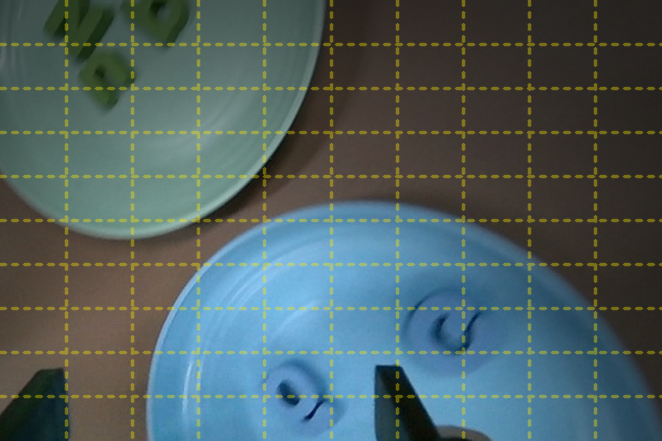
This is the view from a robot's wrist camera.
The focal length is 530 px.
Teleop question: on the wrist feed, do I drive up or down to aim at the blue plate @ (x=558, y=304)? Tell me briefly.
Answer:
Should be up.
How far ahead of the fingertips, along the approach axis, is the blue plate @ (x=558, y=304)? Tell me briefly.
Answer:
2.9 cm along the approach axis.
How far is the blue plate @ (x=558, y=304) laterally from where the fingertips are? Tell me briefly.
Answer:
Close to 12.0 cm to the right.
